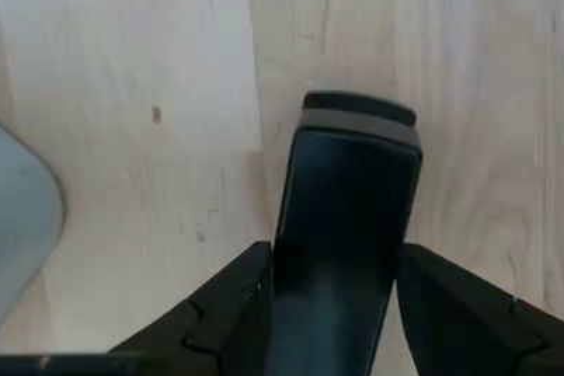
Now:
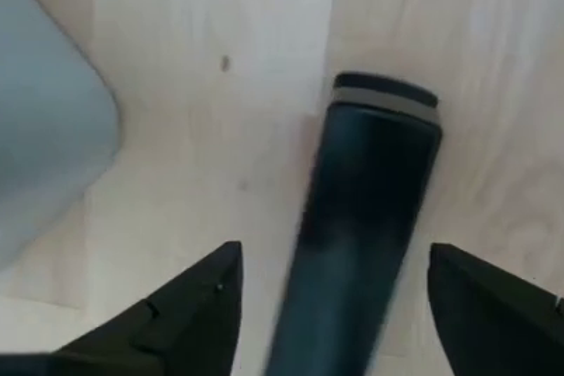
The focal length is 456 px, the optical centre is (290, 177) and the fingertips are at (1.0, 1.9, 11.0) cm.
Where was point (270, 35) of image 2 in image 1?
[195, 76]
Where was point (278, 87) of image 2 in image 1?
[215, 128]
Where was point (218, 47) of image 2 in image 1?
[144, 98]
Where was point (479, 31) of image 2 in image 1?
[408, 29]
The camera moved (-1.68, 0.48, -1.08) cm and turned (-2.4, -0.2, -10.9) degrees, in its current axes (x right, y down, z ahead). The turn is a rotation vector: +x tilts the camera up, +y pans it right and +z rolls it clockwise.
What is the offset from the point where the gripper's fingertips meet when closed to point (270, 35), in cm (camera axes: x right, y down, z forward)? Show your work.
Match in image 1: (195, 76)
Lens distortion: small
With the camera's turn undone = (195, 76) rotated by (2.4, 0.2, 10.9) degrees = (218, 40)
Parallax in x = 218 - 270 = -52 px
Pixels from centre = 218 - 290 = -72 px
Depth = (focal length * move right - pixels from centre * move ahead) / parallax = (456 * (-1.68) - (-72) * (-1.08)) / (-52) = (-766.08 - 77.76) / (-52) = -843.84 / (-52) = 16.2 cm
Right of the camera = (x - centre x) * depth / focal length = (270 - 290) * 16.2 / 456 = -0.7 cm
Down from the camera = (y - centre y) * depth / focal length = (35 - 177) * 16.2 / 456 = -5.0 cm
From the fingertips = (right, down, depth) - fingertips = (-0.7, -5.0, 16.2) - (1.0, 1.9, 11.0) = (-1.7, -6.9, 5.2) cm
Between the fingers? no
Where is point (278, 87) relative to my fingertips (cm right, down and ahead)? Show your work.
Match in image 1: (215, 128)
Lens distortion: small
With the camera's turn undone = (215, 128) rotated by (2.4, 0.2, 10.9) degrees = (229, 95)
Parallax in x = 229 - 278 = -49 px
Pixels from centre = 229 - 290 = -61 px
Depth = (focal length * move right - pixels from centre * move ahead) / parallax = (456 * (-1.68) - (-61) * (-1.08)) / (-49) = (-766.08 - 65.88) / (-49) = -831.96 / (-49) = 17.0 cm
Right of the camera = (x - centre x) * depth / focal length = (278 - 290) * 17.0 / 456 = -0.4 cm
Down from the camera = (y - centre y) * depth / focal length = (87 - 177) * 17.0 / 456 = -3.4 cm
From the fingertips = (right, down, depth) - fingertips = (-0.4, -3.4, 17.0) - (1.0, 1.9, 11.0) = (-1.4, -5.3, 6.0) cm
Between the fingers? no
